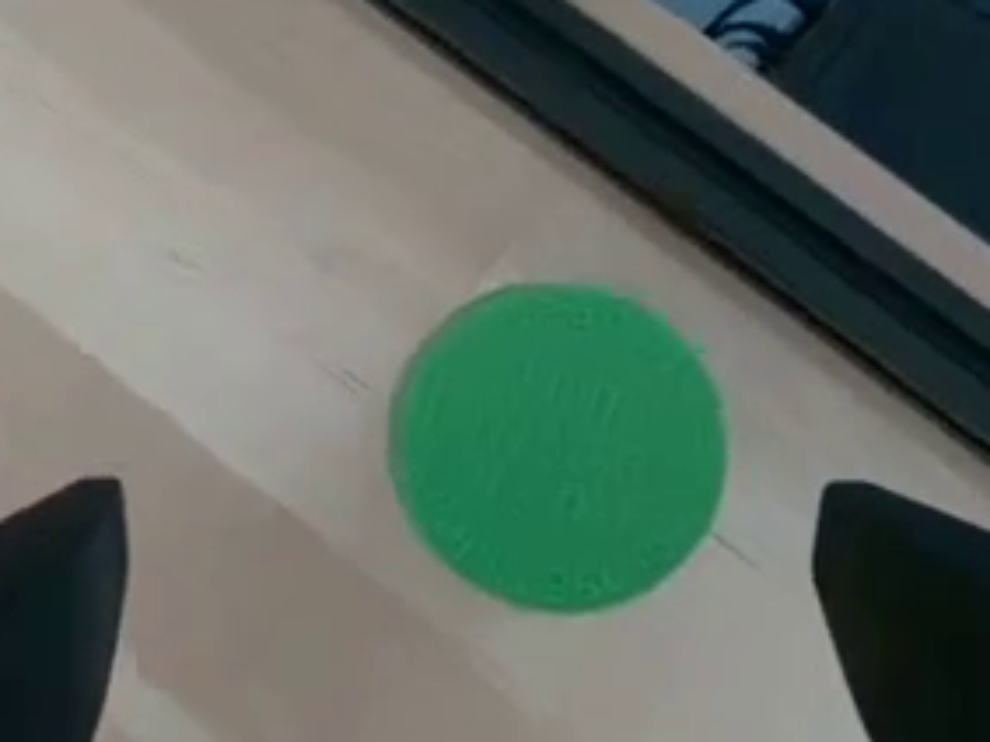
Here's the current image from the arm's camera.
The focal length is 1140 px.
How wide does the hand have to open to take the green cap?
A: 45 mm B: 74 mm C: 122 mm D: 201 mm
A
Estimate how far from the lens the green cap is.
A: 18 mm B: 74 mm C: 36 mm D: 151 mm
D
